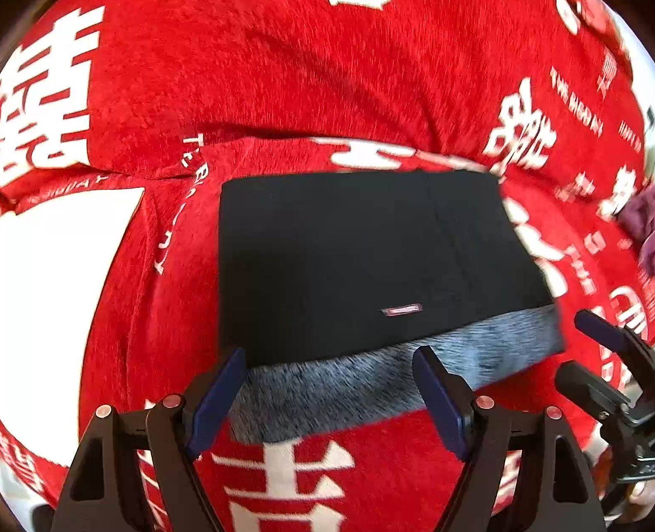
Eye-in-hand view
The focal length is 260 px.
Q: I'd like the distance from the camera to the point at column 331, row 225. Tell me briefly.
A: Looking through the camera, the point at column 331, row 225 is about 18.2 centimetres away.
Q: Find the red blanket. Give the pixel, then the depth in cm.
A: column 284, row 75, 26.6 centimetres
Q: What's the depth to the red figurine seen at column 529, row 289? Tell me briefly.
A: I can't answer that: there isn't a red figurine in the photo.
